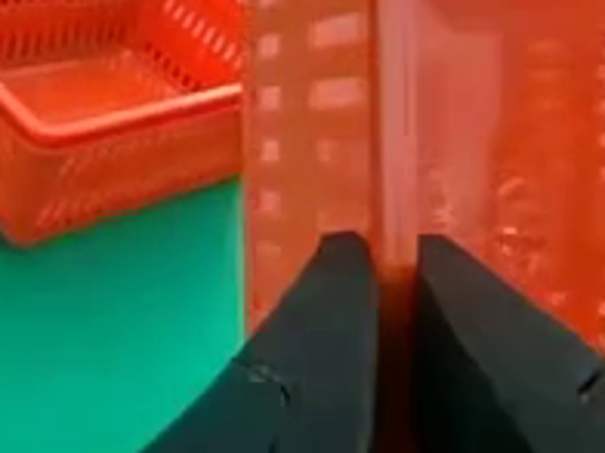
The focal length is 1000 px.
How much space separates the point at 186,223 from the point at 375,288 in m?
0.318

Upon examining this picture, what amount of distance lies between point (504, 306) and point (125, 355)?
26.4cm

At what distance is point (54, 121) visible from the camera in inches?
16.11

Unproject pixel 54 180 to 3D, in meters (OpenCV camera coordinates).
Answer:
(-0.084, -0.016, 0.336)

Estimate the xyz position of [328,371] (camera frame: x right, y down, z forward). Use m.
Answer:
(0.002, 0.010, 0.074)

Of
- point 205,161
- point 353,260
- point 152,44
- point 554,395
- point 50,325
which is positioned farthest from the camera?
point 152,44

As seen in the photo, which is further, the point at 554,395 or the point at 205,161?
the point at 205,161

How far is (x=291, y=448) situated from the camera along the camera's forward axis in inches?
2.50

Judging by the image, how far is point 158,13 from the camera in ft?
1.491

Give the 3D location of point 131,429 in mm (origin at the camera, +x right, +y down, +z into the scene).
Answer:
(-53, 61, 316)

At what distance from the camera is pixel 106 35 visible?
0.454 m

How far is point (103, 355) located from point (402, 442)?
25.0 centimetres

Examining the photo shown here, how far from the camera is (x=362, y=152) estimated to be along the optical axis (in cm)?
10.5

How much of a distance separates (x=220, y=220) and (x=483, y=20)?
250mm

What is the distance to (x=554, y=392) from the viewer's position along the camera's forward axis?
2.79 inches

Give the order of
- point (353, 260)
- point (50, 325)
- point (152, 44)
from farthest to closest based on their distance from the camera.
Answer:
point (152, 44)
point (50, 325)
point (353, 260)

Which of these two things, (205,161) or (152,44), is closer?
(205,161)

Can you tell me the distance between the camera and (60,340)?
1.087 ft

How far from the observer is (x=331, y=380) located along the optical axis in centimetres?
7.2

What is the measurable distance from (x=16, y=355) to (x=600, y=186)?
203 millimetres

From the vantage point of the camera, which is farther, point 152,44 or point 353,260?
point 152,44

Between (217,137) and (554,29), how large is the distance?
22.5 centimetres

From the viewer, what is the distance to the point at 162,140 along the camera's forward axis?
14.30 inches
